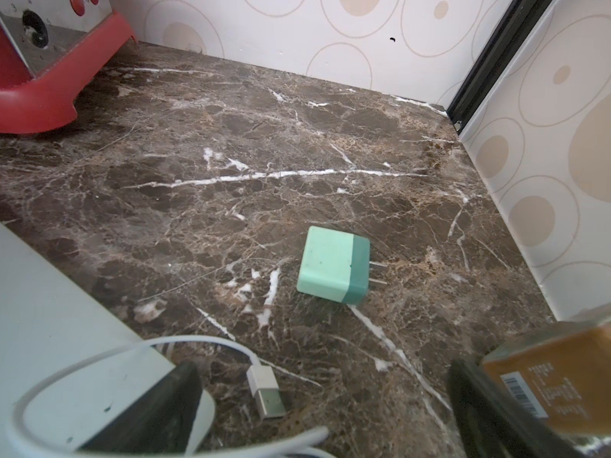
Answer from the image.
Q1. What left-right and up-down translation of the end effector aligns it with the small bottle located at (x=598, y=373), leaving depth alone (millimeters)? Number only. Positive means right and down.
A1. (121, 17)

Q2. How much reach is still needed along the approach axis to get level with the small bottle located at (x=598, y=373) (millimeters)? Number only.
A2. 13

